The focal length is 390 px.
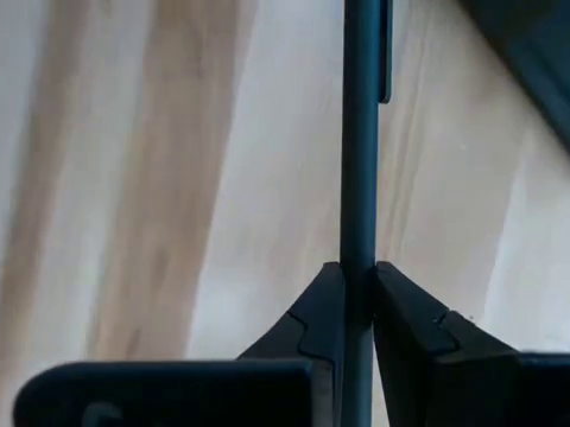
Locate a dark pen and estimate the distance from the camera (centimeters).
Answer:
(360,144), 9.8 centimeters

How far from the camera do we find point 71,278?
0.609 feet

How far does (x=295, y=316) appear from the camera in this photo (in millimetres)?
72

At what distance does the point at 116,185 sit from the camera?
182 millimetres

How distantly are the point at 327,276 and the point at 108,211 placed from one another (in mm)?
127

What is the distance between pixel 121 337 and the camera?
0.612 ft

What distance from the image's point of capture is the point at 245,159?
178mm

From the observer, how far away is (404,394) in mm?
69

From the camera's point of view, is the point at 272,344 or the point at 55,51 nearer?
the point at 272,344

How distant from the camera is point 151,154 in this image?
180 mm

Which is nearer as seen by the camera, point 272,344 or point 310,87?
point 272,344

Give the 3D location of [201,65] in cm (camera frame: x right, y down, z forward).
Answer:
(-3.7, -6.6, 17.6)

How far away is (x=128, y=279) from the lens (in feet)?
0.605

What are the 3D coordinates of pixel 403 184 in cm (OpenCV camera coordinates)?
(5.5, -1.4, 17.6)

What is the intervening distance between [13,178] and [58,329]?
0.234 feet

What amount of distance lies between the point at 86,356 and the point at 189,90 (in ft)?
0.433

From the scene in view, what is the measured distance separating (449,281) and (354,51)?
0.125m
